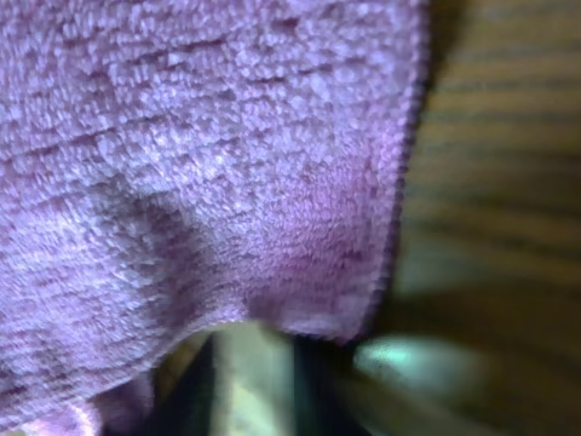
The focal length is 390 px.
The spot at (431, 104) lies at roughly 3in from the camera.
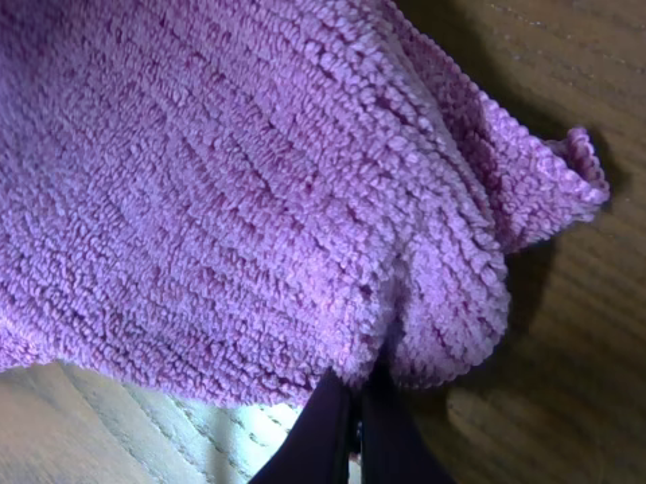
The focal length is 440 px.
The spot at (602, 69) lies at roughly 3in from the camera.
